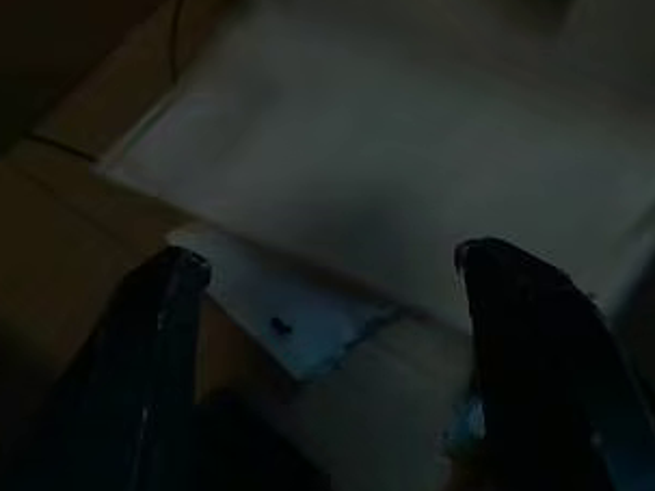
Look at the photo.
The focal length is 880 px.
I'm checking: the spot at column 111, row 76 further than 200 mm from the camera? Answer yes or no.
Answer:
yes
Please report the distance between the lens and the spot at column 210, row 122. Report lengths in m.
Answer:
about 0.402 m
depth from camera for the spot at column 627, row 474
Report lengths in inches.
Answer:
about 2.8 in
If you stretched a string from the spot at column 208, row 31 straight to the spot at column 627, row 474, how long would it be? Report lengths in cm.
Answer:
about 38.7 cm
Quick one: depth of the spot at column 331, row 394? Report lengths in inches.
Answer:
about 13.0 in
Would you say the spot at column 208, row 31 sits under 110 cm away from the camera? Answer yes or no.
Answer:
yes
